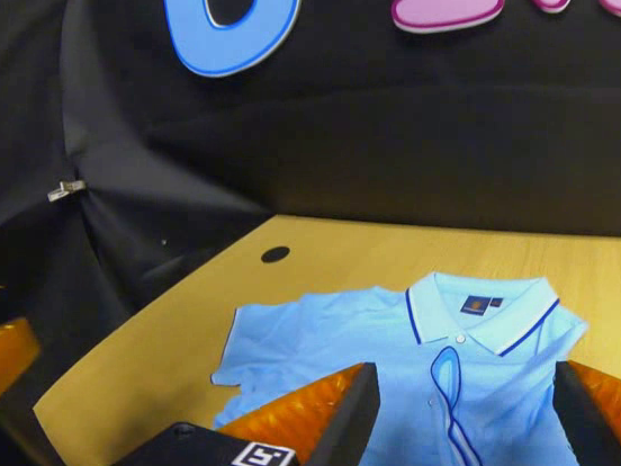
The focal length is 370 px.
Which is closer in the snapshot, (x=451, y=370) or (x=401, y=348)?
(x=451, y=370)

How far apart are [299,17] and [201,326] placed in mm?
469

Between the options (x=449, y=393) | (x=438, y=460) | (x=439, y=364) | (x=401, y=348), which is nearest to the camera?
(x=438, y=460)

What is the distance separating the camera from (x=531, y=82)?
29.2 centimetres

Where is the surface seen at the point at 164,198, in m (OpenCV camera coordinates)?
(-0.351, -0.080, 0.798)

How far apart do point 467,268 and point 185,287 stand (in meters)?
0.465

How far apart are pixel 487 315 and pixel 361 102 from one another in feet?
1.080

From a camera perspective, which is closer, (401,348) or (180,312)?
(401,348)

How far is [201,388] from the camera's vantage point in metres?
0.369

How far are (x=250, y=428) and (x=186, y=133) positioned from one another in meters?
0.674

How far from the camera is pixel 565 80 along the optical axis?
26.7 centimetres

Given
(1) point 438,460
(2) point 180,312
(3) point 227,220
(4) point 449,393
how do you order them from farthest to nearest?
1. (3) point 227,220
2. (2) point 180,312
3. (4) point 449,393
4. (1) point 438,460

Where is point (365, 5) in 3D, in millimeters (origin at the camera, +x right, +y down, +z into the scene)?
(34, -288, 334)

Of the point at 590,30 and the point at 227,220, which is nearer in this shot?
the point at 590,30

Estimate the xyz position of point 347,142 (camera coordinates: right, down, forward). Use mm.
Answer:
(47, -144, 499)

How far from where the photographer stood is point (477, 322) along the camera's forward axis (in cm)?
33.6

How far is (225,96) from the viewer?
54.4cm

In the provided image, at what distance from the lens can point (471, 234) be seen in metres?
0.483

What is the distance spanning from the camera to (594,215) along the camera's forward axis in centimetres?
35.2

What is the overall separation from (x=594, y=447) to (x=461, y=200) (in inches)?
17.21

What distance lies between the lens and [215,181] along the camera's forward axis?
2.494 feet

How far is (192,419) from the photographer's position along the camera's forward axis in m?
0.328

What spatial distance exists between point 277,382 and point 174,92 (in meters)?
0.551
